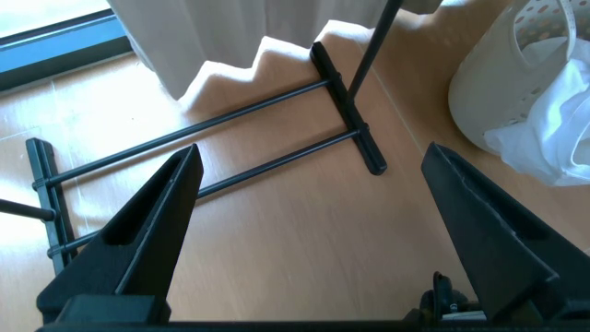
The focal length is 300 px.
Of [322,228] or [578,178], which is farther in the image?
[322,228]

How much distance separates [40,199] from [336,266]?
698 millimetres

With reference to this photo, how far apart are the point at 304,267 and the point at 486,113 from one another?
0.556 metres

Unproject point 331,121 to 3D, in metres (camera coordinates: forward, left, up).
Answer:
(0.813, -0.110, 0.125)

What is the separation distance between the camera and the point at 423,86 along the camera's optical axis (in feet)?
2.835

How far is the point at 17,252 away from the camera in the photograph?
671 mm

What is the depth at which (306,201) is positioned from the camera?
0.743 meters

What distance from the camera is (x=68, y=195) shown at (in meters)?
0.716

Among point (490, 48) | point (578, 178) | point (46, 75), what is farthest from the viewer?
point (46, 75)

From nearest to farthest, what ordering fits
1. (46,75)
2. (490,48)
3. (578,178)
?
(578,178) < (490,48) < (46,75)

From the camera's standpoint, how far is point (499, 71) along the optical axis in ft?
2.019

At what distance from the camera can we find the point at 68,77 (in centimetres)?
79.9

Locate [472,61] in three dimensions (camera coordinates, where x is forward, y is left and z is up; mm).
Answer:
(723, -443, 259)

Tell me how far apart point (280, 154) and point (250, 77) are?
0.245 meters

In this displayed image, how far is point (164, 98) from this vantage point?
0.801 metres

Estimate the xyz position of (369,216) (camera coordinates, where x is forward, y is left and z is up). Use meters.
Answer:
(0.740, -0.194, -0.120)

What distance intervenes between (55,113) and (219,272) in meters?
0.589

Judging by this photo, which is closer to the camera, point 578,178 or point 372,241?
point 578,178

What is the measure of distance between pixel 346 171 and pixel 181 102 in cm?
47.3

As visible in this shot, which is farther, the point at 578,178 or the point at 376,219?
the point at 376,219

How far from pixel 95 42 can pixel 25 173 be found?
36.6cm

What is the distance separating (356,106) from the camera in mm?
831

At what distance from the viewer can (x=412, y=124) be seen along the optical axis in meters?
0.823
